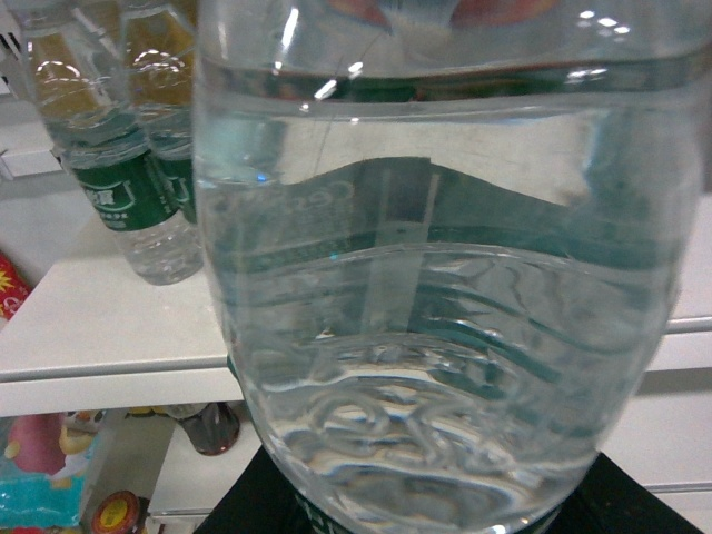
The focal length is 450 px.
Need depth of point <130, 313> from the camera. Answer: about 36.4 centimetres
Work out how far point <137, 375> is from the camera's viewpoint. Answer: about 31.9 centimetres
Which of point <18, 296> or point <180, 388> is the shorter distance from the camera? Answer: point <180, 388>
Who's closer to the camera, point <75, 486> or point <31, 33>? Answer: point <31, 33>
